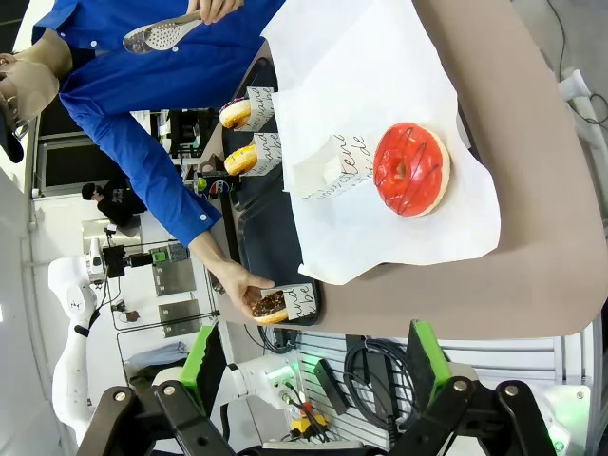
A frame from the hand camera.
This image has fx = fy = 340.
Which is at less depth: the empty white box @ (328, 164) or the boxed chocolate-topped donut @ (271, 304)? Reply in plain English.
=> Comparing how far the empty white box @ (328, 164) and the boxed chocolate-topped donut @ (271, 304) are from the camera, the nearer is the empty white box.
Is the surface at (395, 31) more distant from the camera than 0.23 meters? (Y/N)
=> Y
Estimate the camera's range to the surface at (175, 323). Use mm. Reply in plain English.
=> In camera coordinates, the surface at (175, 323) has a depth of 4029 millimeters.
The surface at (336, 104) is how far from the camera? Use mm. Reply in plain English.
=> The surface at (336, 104) lies at roughly 452 millimeters from the camera.
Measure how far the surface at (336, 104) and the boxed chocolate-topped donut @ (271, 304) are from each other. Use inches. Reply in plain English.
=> Measured point to point, the surface at (336, 104) and the boxed chocolate-topped donut @ (271, 304) are 14.3 inches apart.
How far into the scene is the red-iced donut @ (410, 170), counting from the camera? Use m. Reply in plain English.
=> The red-iced donut @ (410, 170) has a depth from the camera of 0.317 meters.
